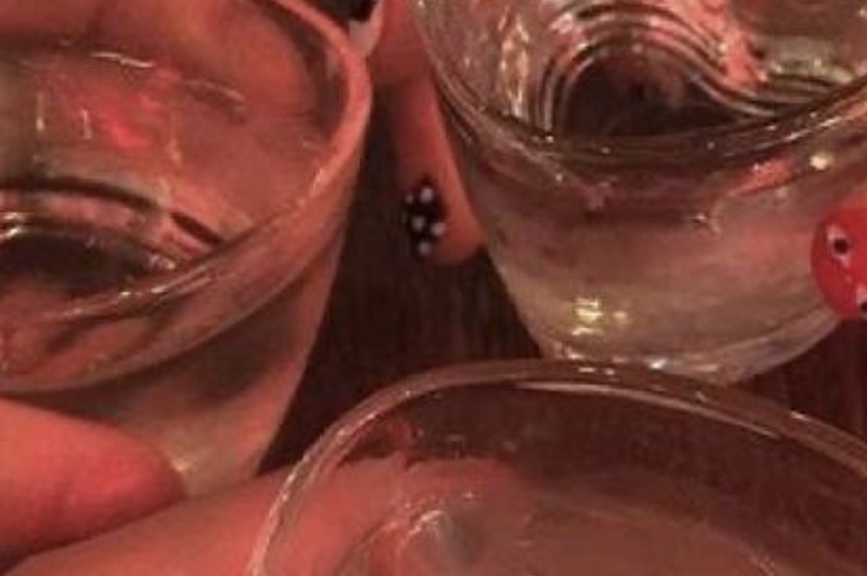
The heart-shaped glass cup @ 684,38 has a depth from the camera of 34 cm.
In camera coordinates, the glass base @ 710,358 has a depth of 32 cm.
